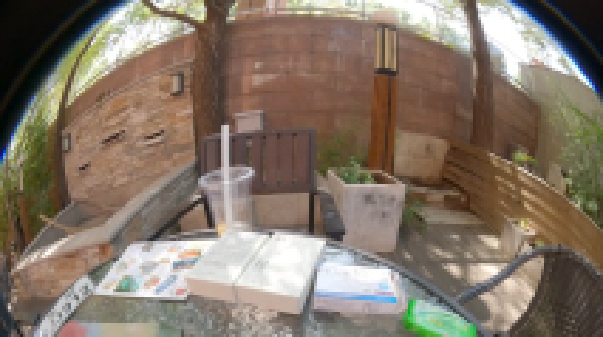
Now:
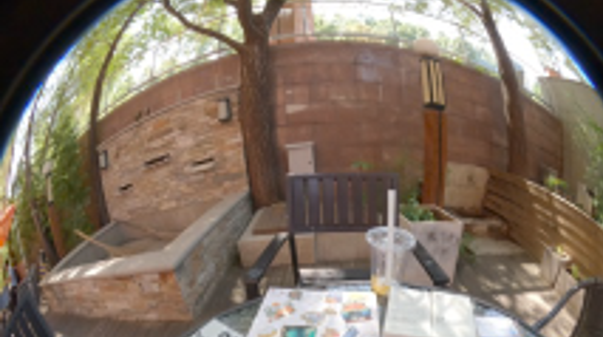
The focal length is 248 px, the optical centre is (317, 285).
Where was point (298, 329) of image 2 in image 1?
[131, 278]
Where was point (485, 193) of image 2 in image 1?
[444, 165]
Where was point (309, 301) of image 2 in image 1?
[155, 252]
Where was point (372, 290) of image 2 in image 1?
[218, 237]
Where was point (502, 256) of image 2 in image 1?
[457, 226]
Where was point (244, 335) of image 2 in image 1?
[95, 286]
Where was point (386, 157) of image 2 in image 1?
[337, 124]
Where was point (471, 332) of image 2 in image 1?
[299, 281]
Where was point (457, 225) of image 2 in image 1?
[399, 188]
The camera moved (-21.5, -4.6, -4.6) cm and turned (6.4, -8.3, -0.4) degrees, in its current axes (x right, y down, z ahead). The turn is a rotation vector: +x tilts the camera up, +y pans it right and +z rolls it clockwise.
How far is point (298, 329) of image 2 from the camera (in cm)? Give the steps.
In image 1: (131, 278)
Lens distortion: too large to triangulate
Estimated depth ≈ 39.3 cm
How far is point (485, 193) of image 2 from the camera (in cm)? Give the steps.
In image 1: (444, 165)
Lens distortion: too large to triangulate
Estimated depth ≈ 273.6 cm
